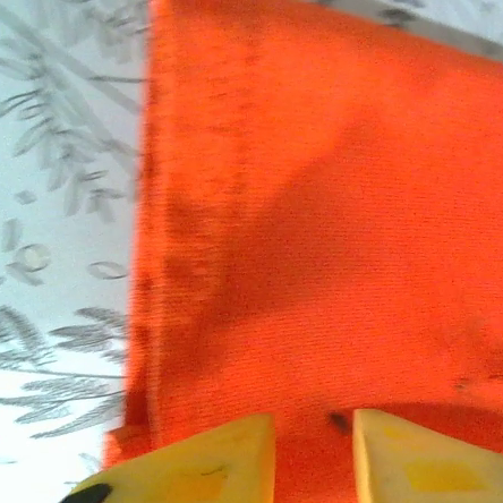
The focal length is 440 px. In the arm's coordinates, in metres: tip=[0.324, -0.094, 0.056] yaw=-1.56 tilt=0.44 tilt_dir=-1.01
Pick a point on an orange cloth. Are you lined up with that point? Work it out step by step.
Orange cloth: pixel (399, 223)
Going straight down, the gripper lands at: (270, 372)
Offset right in the image: about 0.041 m
Offset up in the image: about 0.040 m
Image right, in the arm's axes = (cos(yaw), sin(yaw)) = (cos(-1.56), sin(-1.56)) = (0.011, -1.000)
Image up, in the arm's axes = (-sin(yaw), cos(yaw)) = (1.000, 0.011)
Move = offset right * image right + offset up * image up = 0.041 * (0.011, -1.000) + 0.040 * (1.000, 0.011) = (0.040, -0.041) m
Goal = tip + move = (0.324, -0.094) + (0.040, -0.041) = (0.364, -0.135) m
Length of the move = sqrt(0.040^2 + (-0.041)^2) = 0.057 m
Lined up (within 0.02 m)? 0.057 >= 0.02, so no
